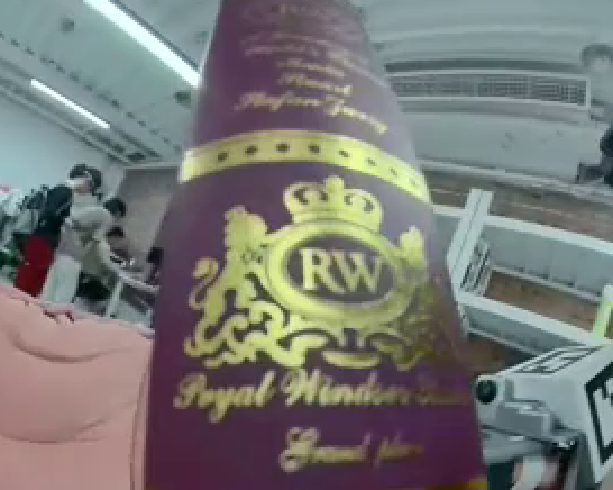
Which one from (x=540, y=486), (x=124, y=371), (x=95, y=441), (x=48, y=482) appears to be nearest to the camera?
(x=540, y=486)

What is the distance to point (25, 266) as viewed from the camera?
227.8cm

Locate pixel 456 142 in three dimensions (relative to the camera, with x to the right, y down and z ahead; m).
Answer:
(1.024, -0.733, 2.306)

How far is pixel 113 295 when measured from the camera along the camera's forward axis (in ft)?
11.149

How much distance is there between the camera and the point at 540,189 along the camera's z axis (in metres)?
2.154

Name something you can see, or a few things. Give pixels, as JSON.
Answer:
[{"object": "crest", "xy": [322, 273]}, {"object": "book", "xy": [313, 439]}]

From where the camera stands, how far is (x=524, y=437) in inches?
5.98

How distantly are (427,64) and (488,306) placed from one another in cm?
167.2

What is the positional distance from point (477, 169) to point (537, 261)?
882 mm

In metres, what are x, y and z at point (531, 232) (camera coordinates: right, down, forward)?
(1.054, -0.101, 1.484)

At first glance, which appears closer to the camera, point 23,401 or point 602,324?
point 23,401

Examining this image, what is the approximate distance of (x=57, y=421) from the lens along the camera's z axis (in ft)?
1.323

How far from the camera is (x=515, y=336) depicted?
63.29 inches

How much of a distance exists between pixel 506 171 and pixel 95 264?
12.587 feet

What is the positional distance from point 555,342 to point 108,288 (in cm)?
412.9

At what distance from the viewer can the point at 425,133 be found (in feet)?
7.825

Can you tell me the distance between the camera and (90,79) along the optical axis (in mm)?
4096

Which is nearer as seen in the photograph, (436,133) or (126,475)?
(126,475)
